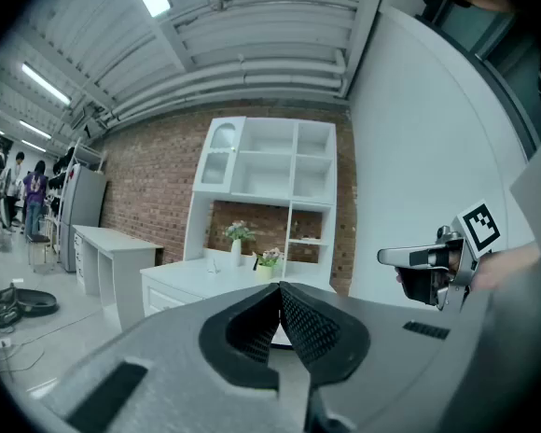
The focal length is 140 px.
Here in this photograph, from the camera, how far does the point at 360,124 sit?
41.30 inches

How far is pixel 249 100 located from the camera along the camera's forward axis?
53.96 inches

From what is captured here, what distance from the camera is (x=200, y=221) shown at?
3.465 feet

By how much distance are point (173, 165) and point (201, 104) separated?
924 millimetres

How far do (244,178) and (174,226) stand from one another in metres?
0.864

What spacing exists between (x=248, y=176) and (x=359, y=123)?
118.7cm

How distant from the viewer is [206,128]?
1.368m

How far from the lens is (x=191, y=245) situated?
975 millimetres

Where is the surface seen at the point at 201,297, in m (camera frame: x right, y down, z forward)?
(-0.283, 0.330, 0.500)

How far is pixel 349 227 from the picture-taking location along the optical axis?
3.671ft

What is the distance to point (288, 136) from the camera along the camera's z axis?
110.8 centimetres

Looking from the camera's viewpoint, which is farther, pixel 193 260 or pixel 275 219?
pixel 275 219

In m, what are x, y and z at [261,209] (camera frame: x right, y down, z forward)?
(-0.076, -0.060, 1.199)

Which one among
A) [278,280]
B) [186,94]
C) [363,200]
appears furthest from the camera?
[186,94]

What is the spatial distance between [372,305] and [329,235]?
33.59 inches

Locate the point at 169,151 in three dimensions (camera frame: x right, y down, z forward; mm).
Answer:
(-1211, -767, 1386)

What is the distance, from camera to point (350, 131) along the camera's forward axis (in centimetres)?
121.8

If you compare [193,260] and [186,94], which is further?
[186,94]

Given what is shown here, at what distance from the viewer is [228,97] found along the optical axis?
4.506 feet

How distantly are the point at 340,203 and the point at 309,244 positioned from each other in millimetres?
454

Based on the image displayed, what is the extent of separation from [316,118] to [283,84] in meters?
0.529

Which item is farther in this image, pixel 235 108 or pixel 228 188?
pixel 235 108

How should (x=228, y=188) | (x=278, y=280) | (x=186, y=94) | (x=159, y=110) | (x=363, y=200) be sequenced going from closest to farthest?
(x=278, y=280) < (x=228, y=188) < (x=363, y=200) < (x=186, y=94) < (x=159, y=110)
